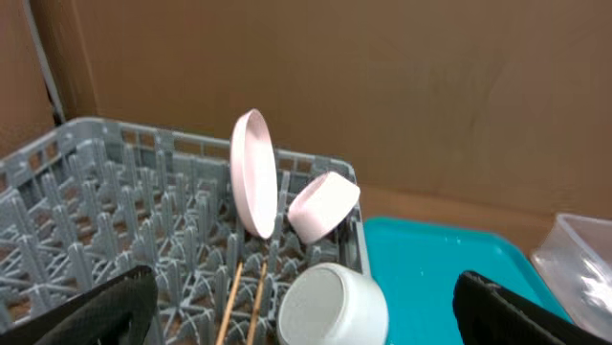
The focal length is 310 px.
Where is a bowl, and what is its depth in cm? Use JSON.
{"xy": [329, 307], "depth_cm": 29.2}
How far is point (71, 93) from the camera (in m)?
0.690
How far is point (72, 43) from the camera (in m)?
0.632
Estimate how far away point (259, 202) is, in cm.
47.1
